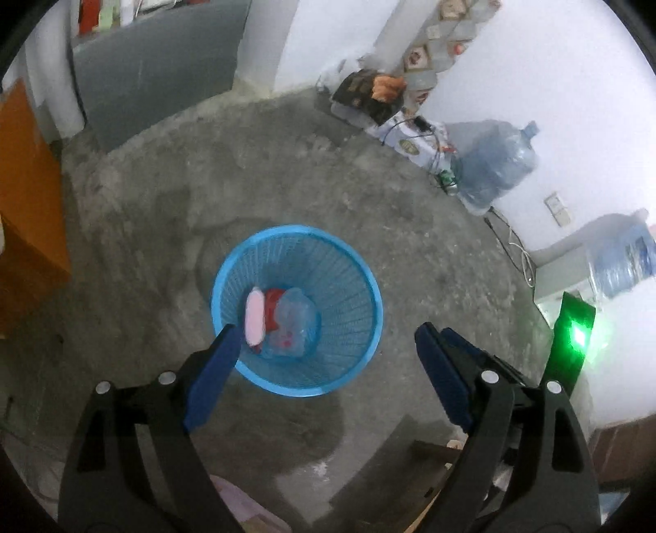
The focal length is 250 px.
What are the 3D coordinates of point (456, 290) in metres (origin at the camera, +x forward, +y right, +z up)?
(0.767, 0.425, -0.097)

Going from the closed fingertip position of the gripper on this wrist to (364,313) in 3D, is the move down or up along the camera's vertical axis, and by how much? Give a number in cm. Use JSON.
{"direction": "down", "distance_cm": 5.2}

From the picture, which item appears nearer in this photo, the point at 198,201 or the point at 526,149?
the point at 198,201

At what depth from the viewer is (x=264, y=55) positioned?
698 millimetres

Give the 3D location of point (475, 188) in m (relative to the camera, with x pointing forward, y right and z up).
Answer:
(0.915, 0.619, 0.309)

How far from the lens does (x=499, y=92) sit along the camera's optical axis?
0.708 meters

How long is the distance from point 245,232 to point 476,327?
0.786 meters

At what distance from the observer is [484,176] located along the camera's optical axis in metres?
0.862

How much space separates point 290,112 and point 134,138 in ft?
1.893

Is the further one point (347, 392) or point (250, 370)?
point (347, 392)

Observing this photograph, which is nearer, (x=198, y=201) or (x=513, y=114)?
(x=198, y=201)

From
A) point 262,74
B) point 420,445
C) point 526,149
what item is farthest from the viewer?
point 262,74

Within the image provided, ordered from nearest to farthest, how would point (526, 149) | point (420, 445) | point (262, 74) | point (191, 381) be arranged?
point (191, 381) → point (420, 445) → point (526, 149) → point (262, 74)

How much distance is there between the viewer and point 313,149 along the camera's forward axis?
2.550 ft

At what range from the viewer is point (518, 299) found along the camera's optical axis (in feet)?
2.961

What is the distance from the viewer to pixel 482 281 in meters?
0.835

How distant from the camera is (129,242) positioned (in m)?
0.473

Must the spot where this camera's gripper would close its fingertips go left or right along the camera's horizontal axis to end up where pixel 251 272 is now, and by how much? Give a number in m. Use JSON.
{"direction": "left", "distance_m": 0.134}

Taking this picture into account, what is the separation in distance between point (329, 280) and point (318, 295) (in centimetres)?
6.9

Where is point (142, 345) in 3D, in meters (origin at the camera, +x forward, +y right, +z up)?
(0.411, -0.403, -0.180)

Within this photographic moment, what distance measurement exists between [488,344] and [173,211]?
1.066 m

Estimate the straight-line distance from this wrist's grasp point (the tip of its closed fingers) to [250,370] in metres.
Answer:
0.220

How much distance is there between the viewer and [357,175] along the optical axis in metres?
0.796

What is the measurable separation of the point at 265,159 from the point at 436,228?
24.36 inches

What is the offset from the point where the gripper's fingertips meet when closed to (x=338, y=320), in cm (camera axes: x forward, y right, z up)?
(36.1, 1.6, -8.2)

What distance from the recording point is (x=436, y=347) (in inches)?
3.59

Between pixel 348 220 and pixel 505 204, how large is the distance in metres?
0.911
